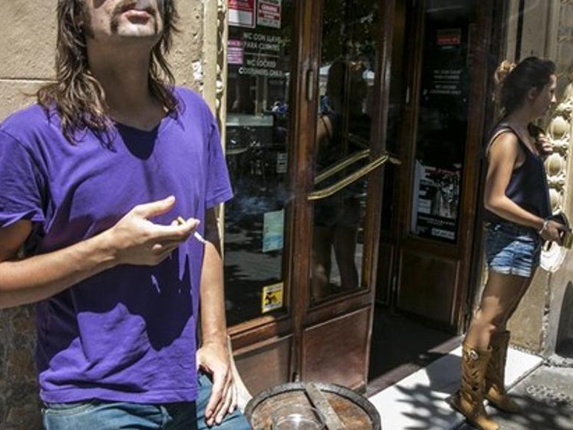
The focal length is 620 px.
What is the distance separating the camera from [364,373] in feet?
13.4

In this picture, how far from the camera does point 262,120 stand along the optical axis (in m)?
3.19

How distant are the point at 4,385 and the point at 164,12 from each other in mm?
1306

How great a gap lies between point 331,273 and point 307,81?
118 centimetres

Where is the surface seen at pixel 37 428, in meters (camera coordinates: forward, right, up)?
(2.13, -0.85, -0.72)

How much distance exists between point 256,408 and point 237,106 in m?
1.47

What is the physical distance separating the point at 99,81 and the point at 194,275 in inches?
23.2

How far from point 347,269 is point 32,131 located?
8.81 feet

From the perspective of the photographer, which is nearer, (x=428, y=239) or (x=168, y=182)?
(x=168, y=182)

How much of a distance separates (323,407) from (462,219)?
308 centimetres

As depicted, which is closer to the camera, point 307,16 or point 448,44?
point 307,16

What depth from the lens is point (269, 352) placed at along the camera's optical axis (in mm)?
3439

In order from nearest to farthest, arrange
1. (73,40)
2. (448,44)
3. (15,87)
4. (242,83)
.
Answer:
(73,40)
(15,87)
(242,83)
(448,44)

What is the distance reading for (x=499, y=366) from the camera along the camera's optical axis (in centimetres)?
401

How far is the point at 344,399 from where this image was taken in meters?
2.29

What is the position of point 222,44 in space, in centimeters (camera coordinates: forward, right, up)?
(266, -27, 73)

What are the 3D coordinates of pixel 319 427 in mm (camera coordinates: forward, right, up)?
(2145, 113, -724)

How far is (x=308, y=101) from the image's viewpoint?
10.9 feet

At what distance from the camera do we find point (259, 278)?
3368 mm

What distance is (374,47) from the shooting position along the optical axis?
3729mm

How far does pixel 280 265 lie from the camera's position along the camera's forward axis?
3.45 meters

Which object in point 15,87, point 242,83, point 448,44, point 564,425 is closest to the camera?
point 15,87
